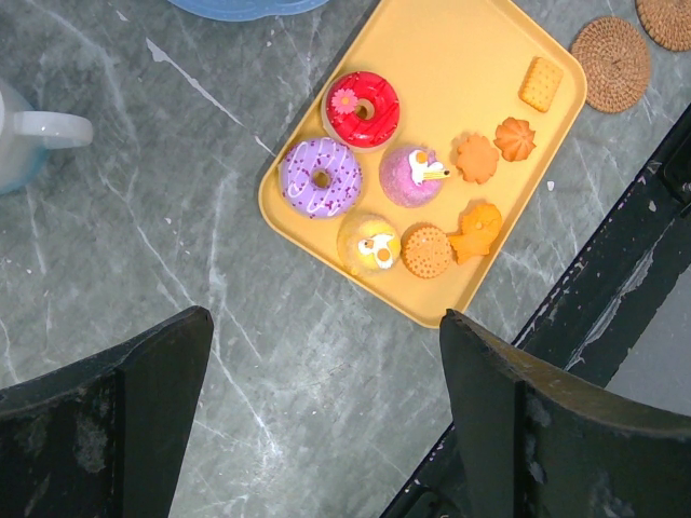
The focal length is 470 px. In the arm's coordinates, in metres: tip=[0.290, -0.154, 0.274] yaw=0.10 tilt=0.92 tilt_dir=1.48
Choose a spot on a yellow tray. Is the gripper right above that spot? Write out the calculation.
Yellow tray: at (452, 49)
Spot straight below the gripper: (262, 284)
Offset right in the image ≈ 0.175 m
Offset up in the image ≈ 0.224 m
Image right, in the arm's axes = (cos(yaw), sin(yaw)) = (cos(0.10), sin(0.10)) = (0.995, 0.100)
Image up, in the arm's axes = (-sin(yaw), cos(yaw)) = (-0.100, 0.995)
Move = offset right * image right + offset up * image up = 0.175 * (0.995, 0.100) + 0.224 * (-0.100, 0.995) = (0.152, 0.240) m
Target = tip + move = (0.290, -0.154) + (0.152, 0.240) = (0.442, 0.086) m
Length of the move = sqrt(0.152^2 + 0.240^2) = 0.284 m
Lined up (within 0.02 m)? 0.284 >= 0.02, so no
